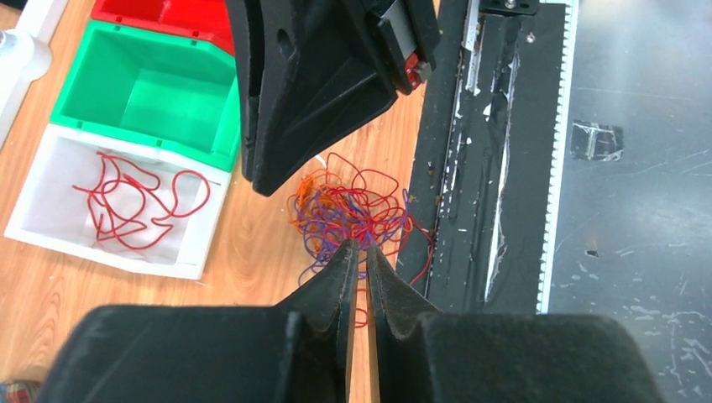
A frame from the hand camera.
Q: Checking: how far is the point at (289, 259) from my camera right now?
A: roughly 16.2 inches
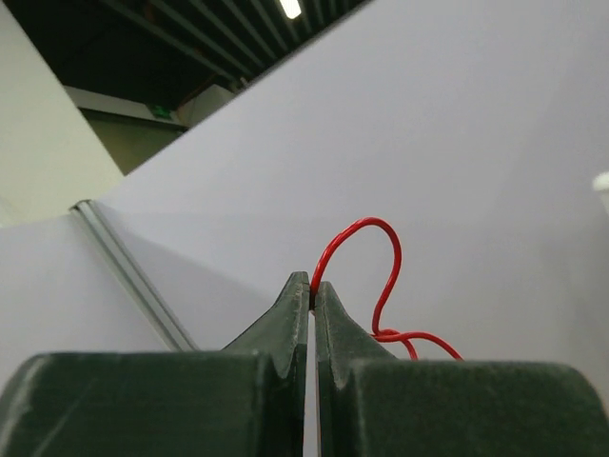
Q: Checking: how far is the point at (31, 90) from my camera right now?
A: roughly 48.2 inches
